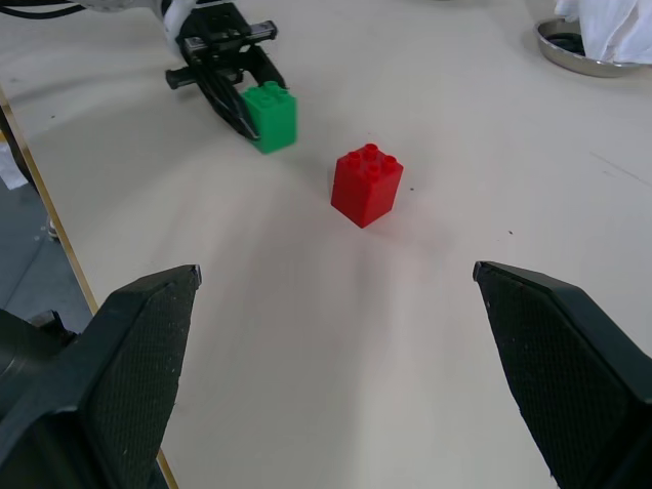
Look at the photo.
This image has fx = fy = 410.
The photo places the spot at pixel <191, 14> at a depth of 31.6 cm.
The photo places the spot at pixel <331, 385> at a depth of 19.9 cm.
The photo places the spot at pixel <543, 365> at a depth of 7.5 cm.
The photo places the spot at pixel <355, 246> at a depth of 26.3 cm.
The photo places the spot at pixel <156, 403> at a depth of 7.4 cm.
